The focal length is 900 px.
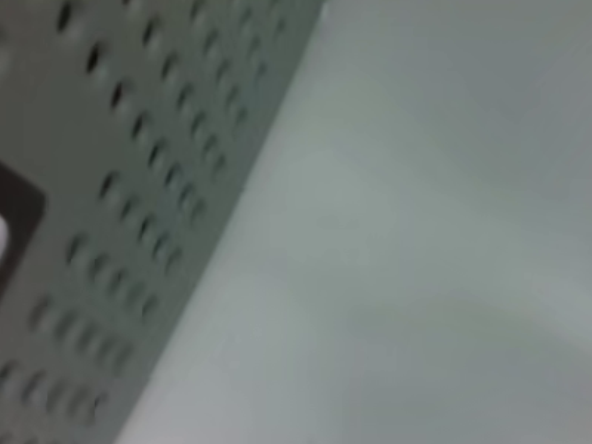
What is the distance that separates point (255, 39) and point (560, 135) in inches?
3.22

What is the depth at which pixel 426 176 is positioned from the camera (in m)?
0.211

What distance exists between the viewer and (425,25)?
0.727ft

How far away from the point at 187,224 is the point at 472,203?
72 millimetres

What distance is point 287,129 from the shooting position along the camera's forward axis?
0.217 m

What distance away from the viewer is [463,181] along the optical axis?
0.690ft

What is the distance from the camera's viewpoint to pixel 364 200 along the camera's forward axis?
21.1 centimetres

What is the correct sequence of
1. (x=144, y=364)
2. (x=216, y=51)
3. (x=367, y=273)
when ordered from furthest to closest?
(x=367, y=273)
(x=144, y=364)
(x=216, y=51)

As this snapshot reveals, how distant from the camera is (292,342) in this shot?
20.3 centimetres

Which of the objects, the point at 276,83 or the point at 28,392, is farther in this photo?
the point at 276,83

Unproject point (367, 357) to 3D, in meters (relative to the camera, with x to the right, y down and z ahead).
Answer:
(0.016, 0.031, 0.201)

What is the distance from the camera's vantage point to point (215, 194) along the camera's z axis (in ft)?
0.597

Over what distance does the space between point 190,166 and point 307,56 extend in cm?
7.1

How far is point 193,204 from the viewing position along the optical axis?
17.0 cm

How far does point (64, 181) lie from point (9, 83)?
0.022m

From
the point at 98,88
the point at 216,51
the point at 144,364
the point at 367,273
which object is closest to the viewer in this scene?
the point at 98,88

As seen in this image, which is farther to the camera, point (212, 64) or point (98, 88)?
point (212, 64)

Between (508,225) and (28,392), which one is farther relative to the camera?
(508,225)

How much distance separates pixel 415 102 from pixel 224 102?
66mm

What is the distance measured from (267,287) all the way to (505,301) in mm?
54

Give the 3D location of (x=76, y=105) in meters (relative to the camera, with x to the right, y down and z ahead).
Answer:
(-0.027, -0.014, 0.115)

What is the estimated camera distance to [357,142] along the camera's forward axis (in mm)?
215

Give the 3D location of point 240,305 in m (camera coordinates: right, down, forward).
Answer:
(-0.013, 0.019, 0.206)
